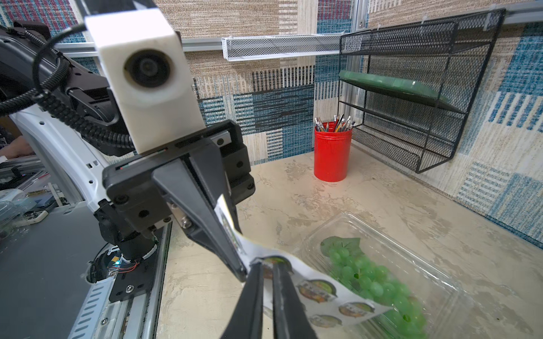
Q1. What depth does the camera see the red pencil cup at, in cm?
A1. Approx. 55.7 centimeters.

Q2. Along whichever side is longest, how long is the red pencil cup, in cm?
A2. Approx. 15.1 centimeters.

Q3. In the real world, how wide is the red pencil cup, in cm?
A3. Approx. 10.2 centimeters.

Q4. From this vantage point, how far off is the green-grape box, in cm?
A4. Approx. 34.2 centimeters.

